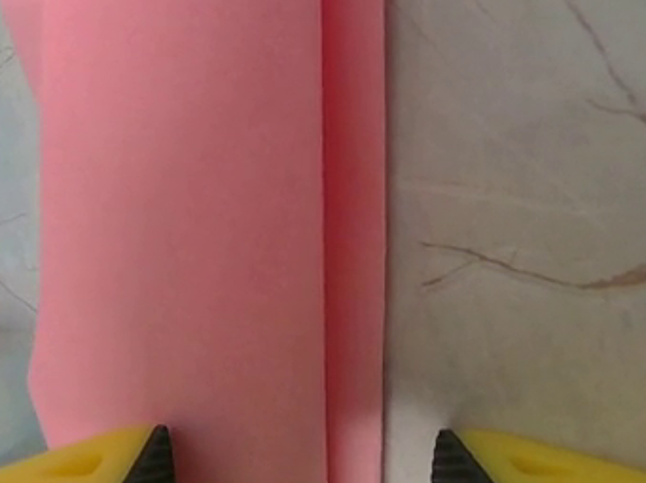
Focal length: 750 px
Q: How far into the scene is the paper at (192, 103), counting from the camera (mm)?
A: 86mm
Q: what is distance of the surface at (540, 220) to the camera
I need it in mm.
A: 75mm
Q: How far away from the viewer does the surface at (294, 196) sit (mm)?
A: 85mm
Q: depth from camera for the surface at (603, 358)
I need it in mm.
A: 77mm
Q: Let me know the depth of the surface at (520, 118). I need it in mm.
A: 72mm
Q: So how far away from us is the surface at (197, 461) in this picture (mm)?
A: 102mm
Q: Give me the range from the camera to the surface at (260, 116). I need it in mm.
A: 83mm
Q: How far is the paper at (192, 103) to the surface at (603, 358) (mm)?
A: 53mm
